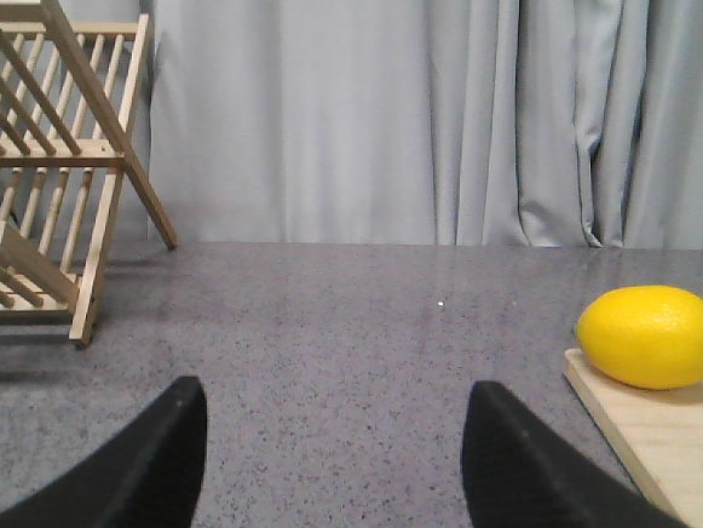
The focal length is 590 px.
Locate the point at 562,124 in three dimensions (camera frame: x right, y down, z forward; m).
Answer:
(0.246, -0.163, 0.702)

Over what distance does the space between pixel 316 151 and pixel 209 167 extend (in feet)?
0.445

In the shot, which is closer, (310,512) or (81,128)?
(310,512)

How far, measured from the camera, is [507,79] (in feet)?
2.270

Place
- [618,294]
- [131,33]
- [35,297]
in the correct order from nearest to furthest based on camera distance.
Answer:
[618,294]
[35,297]
[131,33]

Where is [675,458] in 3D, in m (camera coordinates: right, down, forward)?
(0.174, 0.104, 0.330)

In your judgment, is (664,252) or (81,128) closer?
(81,128)

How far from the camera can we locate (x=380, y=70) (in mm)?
699

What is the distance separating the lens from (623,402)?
0.381m

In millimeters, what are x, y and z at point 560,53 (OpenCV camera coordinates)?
(235, -236, 674)

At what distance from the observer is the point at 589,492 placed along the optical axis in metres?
0.079

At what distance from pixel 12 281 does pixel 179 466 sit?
1.319 feet

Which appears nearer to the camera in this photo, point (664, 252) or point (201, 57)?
point (201, 57)

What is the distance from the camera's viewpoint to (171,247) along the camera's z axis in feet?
2.429

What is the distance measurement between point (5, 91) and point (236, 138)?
30.2 cm

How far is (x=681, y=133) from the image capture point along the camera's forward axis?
28.75 inches

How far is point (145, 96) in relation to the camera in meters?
0.718

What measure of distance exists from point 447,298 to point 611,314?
0.731 ft

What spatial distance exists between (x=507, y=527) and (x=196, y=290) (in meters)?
0.550

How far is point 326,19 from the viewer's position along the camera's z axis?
71.7 centimetres

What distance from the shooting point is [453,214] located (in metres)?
0.767

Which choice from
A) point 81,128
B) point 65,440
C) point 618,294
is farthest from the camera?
point 81,128

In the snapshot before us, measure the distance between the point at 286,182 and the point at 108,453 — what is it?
2.309 ft
